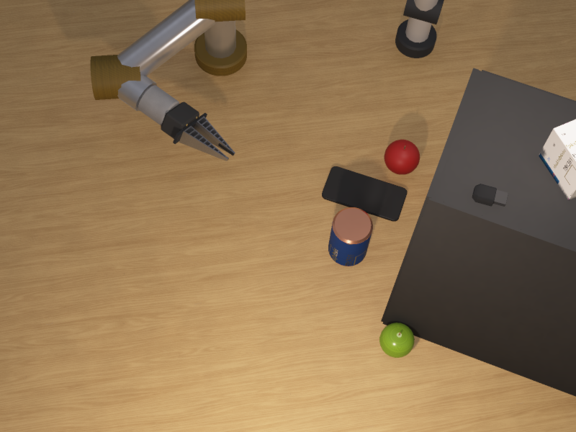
So how far is the plug at [489, 195] from the can at [350, 236]?
Answer: About 0.45 metres.
So how far is pixel [441, 375] from the phone at [364, 193]?
Answer: About 0.39 metres.
So how far is pixel [352, 234] from pixel [245, 376]?
Answer: About 0.32 metres.
So how far is pixel [567, 358] from pixel [242, 13]?
Answer: About 0.84 metres.
So how far is pixel [456, 32] from pixel [569, 360]?
Answer: About 0.80 metres.
So how far away from us is the phone at [364, 193] in this picture?
Answer: About 1.83 metres.
Which lies at the greater depth: the plug at [489, 195] or pixel [441, 375]?
Answer: Pixel [441, 375].
Find the depth of pixel [569, 360].
Answer: About 1.55 metres.
